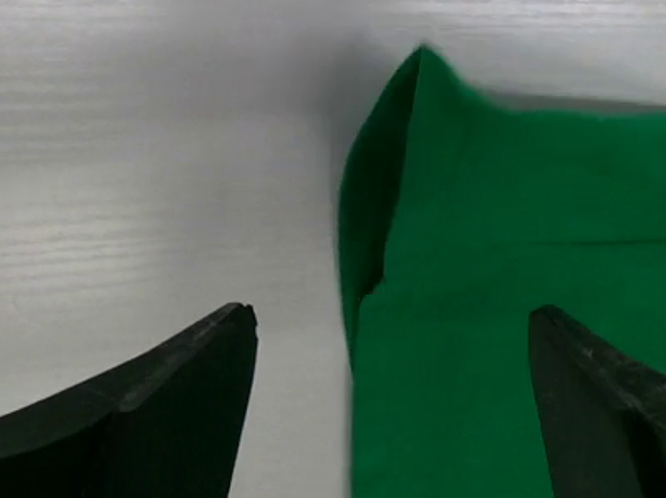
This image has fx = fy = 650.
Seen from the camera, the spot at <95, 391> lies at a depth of 9.7 cm.
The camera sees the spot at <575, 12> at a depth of 19.6 cm.
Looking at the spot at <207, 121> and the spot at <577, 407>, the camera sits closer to the spot at <577, 407>.
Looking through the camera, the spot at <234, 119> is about 19.4 cm away.
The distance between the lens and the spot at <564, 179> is 21.7 cm.
